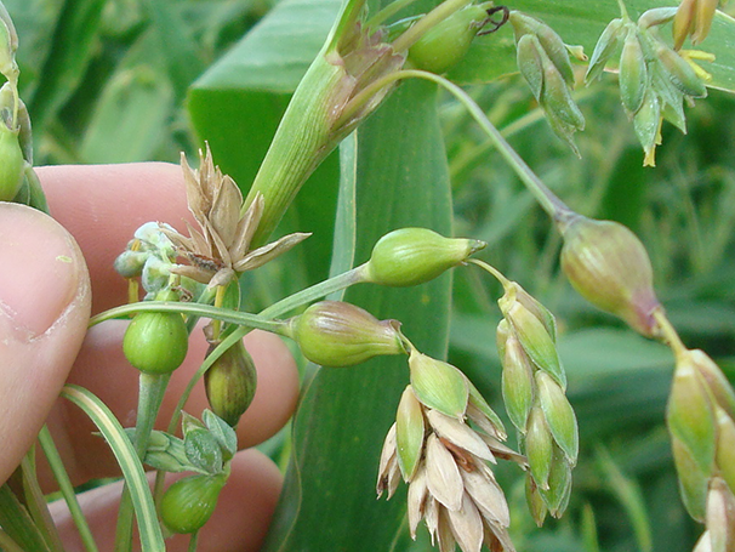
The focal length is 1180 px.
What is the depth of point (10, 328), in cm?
16.6
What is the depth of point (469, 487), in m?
0.135
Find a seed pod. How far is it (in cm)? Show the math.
Position in the image: (609, 269)
Opposite edges: (568, 214), (654, 335)
Size in the image = √((654 − 568)² + (335 − 214)²) = 148 px
Physical size ≈ 1.5 cm
Depth = focal length × physical size ÷ size in the image = 1180 × 1.5 ÷ 148 = 12.0 cm
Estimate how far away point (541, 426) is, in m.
0.130
